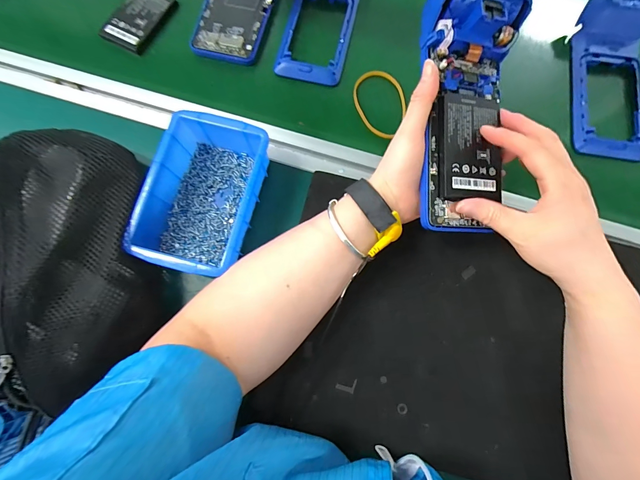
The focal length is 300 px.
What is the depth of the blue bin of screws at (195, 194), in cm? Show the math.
Edge pixels: (225, 117), (173, 269)
Real size ≈ 16.2 cm
Apparent size = √((225 − 173)² + (269 − 117)²) = 161 px
Depth = focal length × real size ÷ apparent size = 300 × 16.2 ÷ 161 = 30.2 cm
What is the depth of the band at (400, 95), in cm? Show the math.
Edge pixels: (379, 70), (379, 137)
Real size ≈ 8.0 cm
Apparent size = 137 − 70 = 67 px
Depth = focal length × real size ÷ apparent size = 300 × 8.0 ÷ 67 = 35.8 cm
